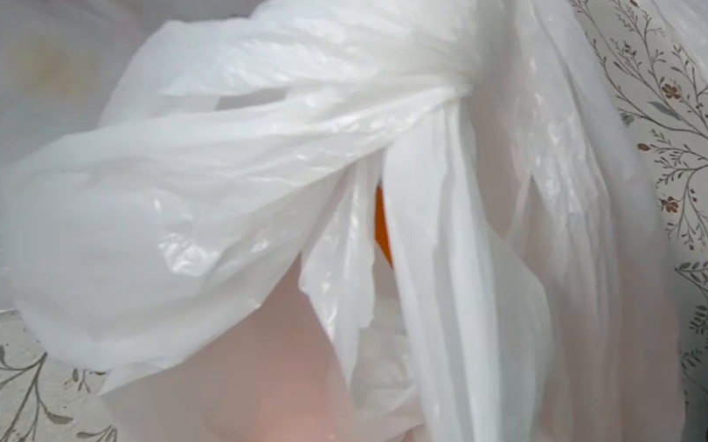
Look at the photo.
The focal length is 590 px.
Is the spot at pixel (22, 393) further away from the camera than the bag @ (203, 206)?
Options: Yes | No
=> Yes
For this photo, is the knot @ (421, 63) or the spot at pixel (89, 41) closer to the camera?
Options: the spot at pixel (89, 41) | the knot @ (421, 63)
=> the knot @ (421, 63)
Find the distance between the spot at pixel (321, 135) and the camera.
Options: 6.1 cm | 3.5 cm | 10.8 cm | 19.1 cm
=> 10.8 cm
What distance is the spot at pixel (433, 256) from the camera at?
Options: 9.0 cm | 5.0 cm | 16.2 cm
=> 9.0 cm
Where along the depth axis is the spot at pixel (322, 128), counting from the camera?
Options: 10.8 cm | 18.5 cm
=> 10.8 cm
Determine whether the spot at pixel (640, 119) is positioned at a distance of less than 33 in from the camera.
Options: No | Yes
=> Yes
